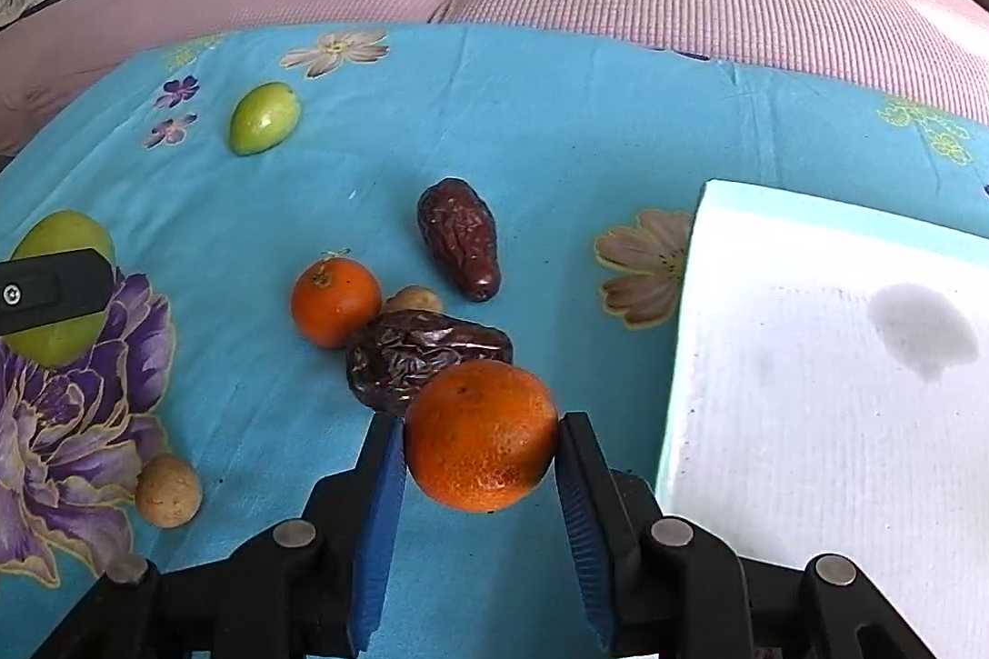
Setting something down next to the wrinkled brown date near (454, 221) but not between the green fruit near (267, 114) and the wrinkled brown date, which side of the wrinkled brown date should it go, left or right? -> right
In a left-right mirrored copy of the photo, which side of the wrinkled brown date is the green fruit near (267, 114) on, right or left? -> right
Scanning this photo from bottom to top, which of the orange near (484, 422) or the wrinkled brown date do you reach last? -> the wrinkled brown date
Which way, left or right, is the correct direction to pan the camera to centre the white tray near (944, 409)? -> right
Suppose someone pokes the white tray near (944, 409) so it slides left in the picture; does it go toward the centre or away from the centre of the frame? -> toward the centre
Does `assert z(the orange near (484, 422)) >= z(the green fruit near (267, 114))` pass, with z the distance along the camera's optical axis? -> no
